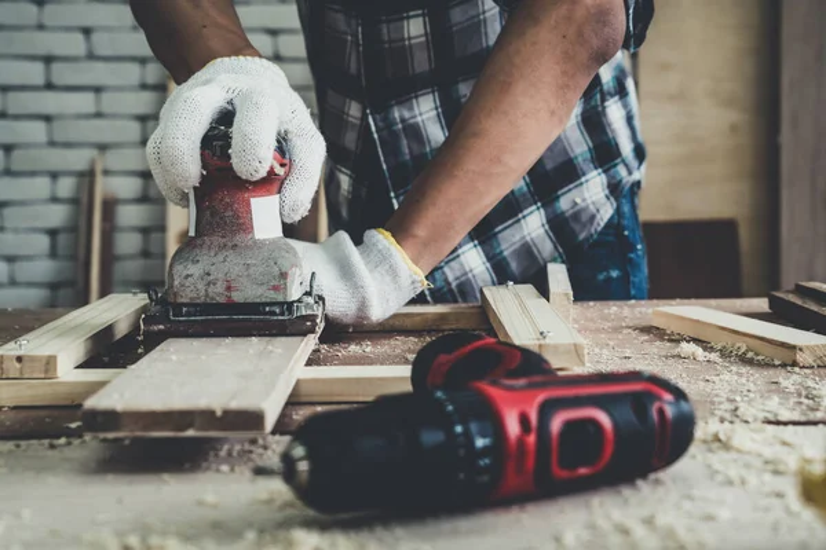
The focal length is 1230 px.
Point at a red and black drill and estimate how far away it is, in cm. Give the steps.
Location: (486, 433)
Endpoints: (282, 458), (693, 411)
Size in pixels = √((693 - 282)² + (458 - 411)²) = 414 px
True size ≈ 18.6 cm
Depth = focal length · true size / size in pixels = 1230 · 18.6 / 414 = 55.3 cm
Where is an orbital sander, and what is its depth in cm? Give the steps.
Location: (234, 256)
Endpoints: (231, 113), (234, 333)
Size in pixels = √((234 - 231)² + (333 - 113)²) = 220 px
True size ≈ 13.9 cm
Depth = focal length · true size / size in pixels = 1230 · 13.9 / 220 = 77.7 cm
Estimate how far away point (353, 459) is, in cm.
53.0
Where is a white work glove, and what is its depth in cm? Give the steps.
Location: (249, 131)
Endpoints: (159, 120), (325, 146)
Size in pixels = √((325 - 159)² + (146 - 120)²) = 168 px
True size ≈ 11.0 cm
Depth = focal length · true size / size in pixels = 1230 · 11.0 / 168 = 80.5 cm
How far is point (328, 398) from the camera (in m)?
0.706
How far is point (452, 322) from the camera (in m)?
0.914
